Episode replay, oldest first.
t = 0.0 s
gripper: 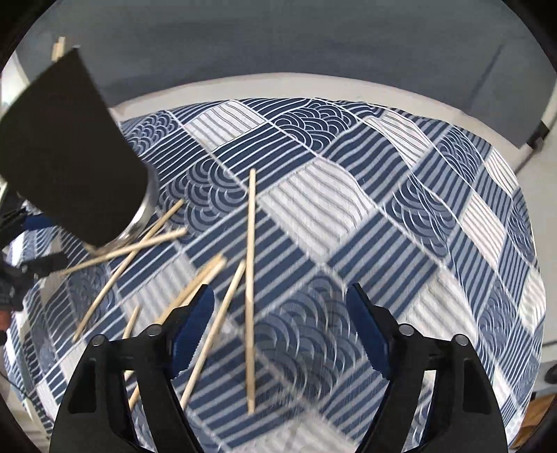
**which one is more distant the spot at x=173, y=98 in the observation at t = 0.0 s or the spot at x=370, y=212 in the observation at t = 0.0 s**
spot at x=173, y=98 in the observation at t = 0.0 s

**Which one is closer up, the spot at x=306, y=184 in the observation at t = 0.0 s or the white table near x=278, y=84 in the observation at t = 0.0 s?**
spot at x=306, y=184 in the observation at t = 0.0 s

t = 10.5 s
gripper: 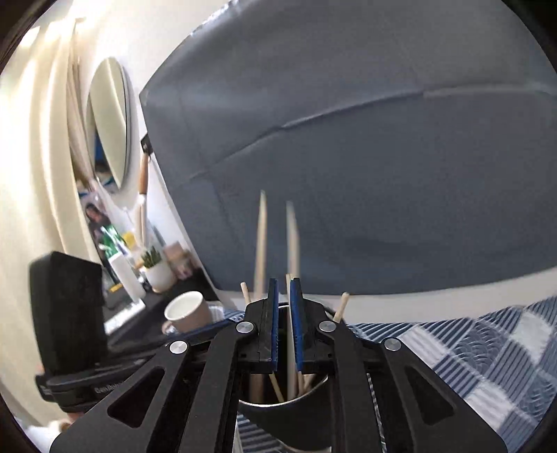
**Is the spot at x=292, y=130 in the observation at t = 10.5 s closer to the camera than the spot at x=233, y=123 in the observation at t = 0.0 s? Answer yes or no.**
no

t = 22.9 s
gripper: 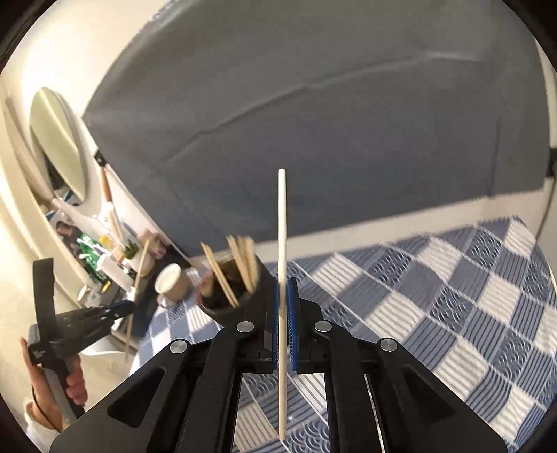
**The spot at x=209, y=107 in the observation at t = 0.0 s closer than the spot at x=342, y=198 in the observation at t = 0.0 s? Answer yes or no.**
no

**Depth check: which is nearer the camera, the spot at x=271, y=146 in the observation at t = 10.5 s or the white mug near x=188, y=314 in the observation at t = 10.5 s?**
spot at x=271, y=146 in the observation at t = 10.5 s

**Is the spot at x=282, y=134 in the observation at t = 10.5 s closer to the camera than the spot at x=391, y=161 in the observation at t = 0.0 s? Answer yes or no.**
no

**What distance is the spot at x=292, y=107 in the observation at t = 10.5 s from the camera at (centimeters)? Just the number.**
27.2

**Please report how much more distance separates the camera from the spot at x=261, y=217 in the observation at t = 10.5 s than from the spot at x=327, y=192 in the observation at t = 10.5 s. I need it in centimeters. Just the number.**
8.3

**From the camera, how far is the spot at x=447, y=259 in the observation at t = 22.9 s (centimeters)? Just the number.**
29.2

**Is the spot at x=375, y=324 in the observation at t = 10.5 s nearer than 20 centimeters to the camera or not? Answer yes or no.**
no

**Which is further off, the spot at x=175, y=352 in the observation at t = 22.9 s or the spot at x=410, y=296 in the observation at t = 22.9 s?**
spot at x=410, y=296 in the observation at t = 22.9 s

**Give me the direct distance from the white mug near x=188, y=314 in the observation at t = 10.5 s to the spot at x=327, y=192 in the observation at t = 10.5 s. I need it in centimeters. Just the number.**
34.5

